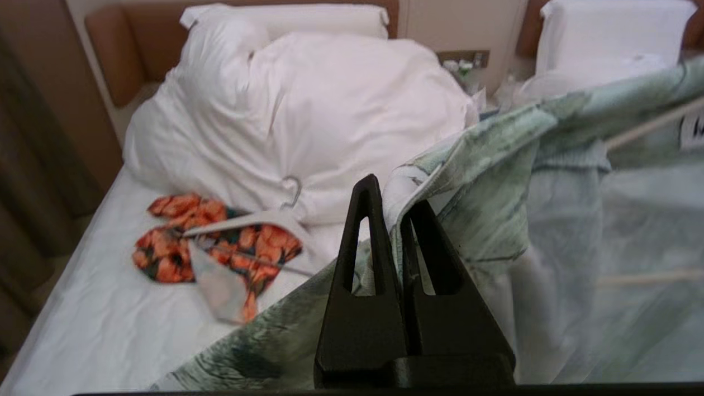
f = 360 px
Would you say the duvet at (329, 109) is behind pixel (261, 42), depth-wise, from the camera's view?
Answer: No
